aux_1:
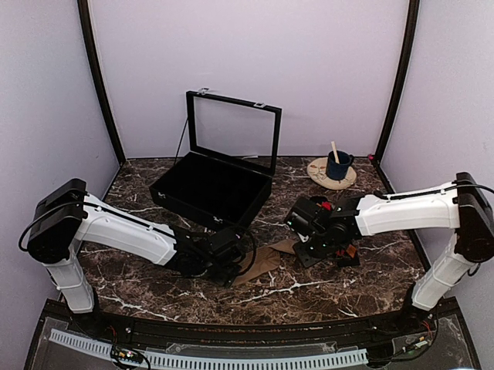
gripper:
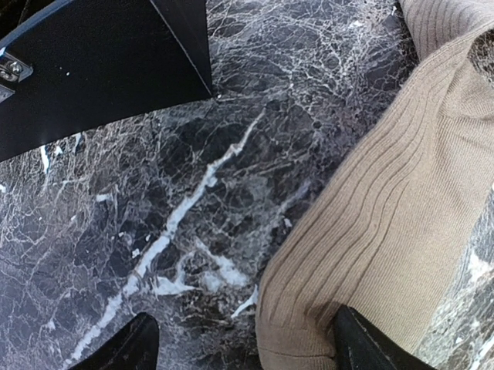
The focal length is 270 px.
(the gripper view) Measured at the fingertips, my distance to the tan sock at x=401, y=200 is 0.08 m.
